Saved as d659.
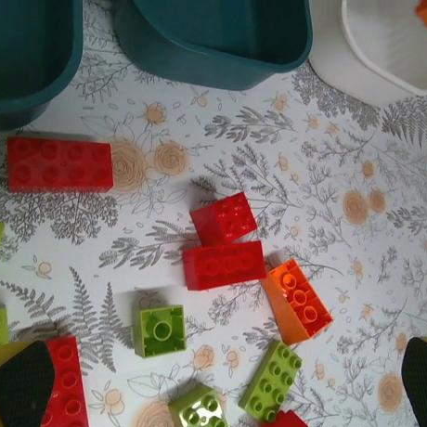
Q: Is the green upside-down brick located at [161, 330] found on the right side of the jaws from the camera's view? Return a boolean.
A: False
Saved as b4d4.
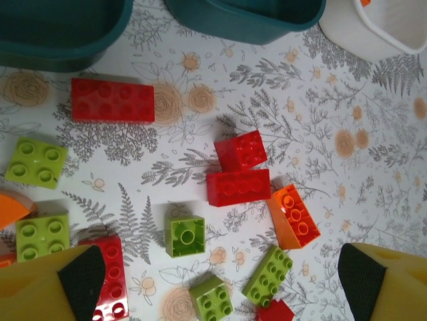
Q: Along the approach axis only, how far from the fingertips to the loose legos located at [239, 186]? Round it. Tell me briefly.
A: About 0.15m along the axis.
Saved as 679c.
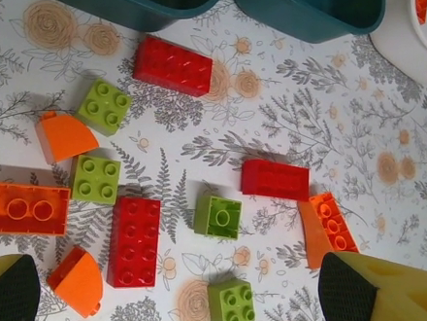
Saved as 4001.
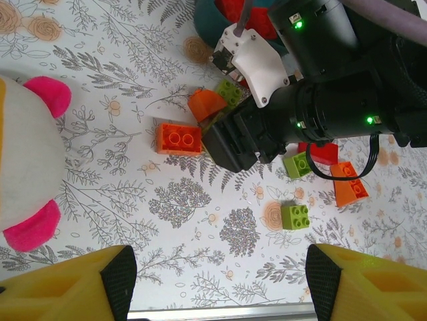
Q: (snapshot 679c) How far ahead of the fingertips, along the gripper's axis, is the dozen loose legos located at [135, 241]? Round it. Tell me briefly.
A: 0.14m.
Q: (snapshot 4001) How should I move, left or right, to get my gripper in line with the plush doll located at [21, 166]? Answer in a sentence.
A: I'm going with left.
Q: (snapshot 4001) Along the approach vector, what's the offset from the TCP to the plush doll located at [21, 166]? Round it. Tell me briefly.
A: 0.09m forward.
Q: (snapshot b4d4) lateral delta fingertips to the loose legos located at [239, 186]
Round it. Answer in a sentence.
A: That's 0.02m right.
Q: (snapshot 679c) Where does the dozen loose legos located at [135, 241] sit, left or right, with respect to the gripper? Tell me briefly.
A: Left for the dozen loose legos located at [135, 241].
